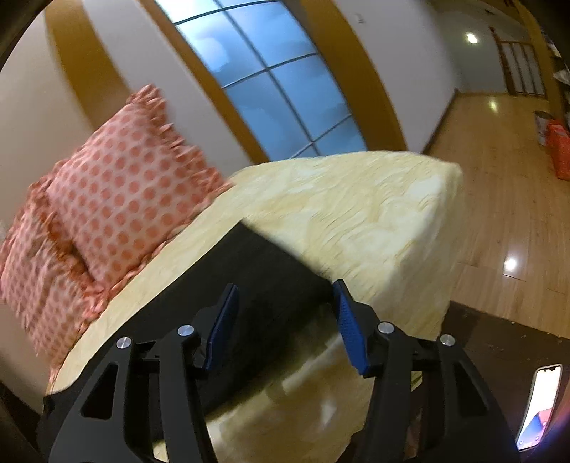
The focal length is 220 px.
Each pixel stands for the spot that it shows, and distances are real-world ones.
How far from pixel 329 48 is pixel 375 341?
1550mm

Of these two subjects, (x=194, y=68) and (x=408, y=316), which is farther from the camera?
(x=194, y=68)

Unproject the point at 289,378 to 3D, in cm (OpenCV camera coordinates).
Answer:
(0.3, 7.6, 9.7)

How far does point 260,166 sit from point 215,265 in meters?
0.29

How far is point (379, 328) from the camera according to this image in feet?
0.24

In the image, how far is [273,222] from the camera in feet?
0.77

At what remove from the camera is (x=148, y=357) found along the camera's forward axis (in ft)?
0.20

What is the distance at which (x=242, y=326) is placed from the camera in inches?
4.89

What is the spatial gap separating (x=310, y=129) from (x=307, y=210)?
113.5 cm

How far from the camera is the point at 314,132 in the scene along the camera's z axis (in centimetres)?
119.4

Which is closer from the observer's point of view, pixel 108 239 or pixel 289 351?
pixel 289 351

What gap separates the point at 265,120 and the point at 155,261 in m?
0.94

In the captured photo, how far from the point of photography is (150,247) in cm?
42.5

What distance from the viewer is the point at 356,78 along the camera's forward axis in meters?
1.07

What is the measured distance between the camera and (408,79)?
3.892ft

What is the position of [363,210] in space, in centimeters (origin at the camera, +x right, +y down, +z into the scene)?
(6.4, -1.8, 17.0)

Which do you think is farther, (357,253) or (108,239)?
(108,239)

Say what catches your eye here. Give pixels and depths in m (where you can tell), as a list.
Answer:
- phone [540, 406]
- pants [271, 285]: 0.142 m
